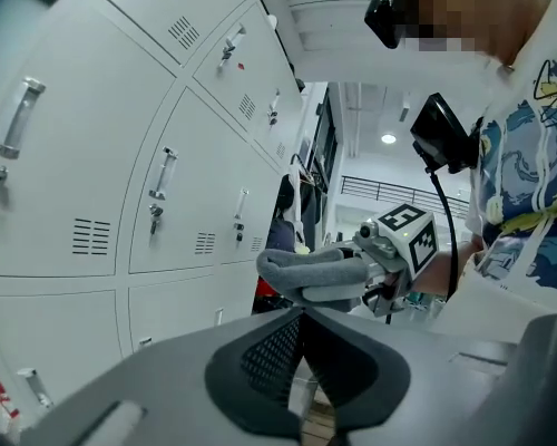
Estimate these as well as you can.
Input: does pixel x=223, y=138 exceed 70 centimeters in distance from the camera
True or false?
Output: False.
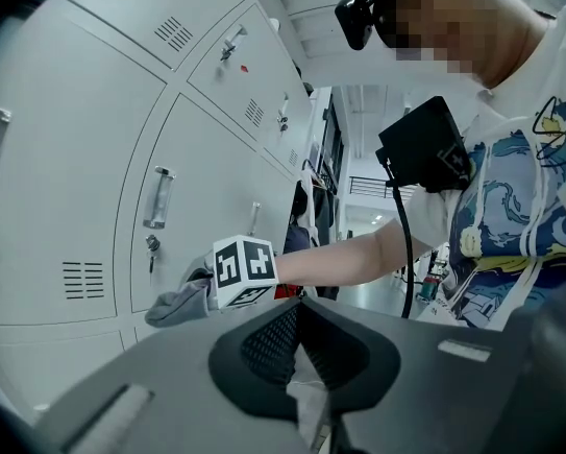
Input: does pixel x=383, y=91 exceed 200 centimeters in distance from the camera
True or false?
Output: True.
